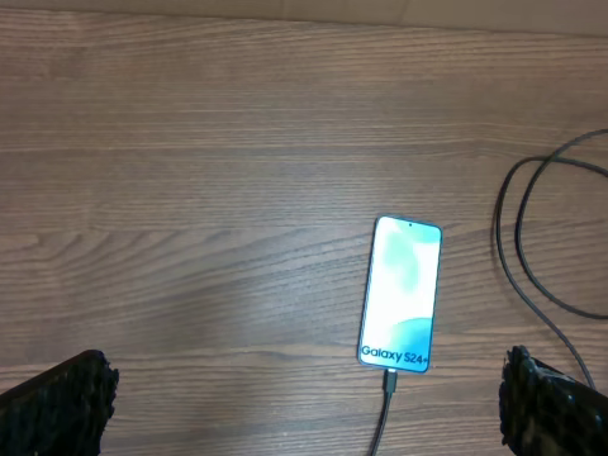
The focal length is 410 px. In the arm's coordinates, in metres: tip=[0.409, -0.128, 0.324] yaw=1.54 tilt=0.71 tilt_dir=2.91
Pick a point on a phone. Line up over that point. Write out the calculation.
Phone: pixel (405, 252)
Going straight down, the gripper lands at: (255, 336)
Error right in the picture ≈ 0.156 m
Error up in the picture ≈ 0.089 m
Picture right, in the arm's axes = (cos(yaw), sin(yaw)) = (cos(1.54), sin(1.54)) = (0.031, 1.000)
Picture up, in the arm's axes = (-sin(yaw), cos(yaw)) = (-1.000, 0.031)
Move = error right × picture right + error up × picture up = 0.156 × (0.031, 1.000) + 0.089 × (-1.000, 0.031) = (-0.084, 0.159) m
New position = tip + move = (0.409, -0.128) + (-0.084, 0.159) = (0.325, 0.031) m
Distance to move = √((-0.084)² + 0.159²) = 0.180 m
Lined up before moving (within 0.02 m)? 0.180 ≥ 0.02, so no
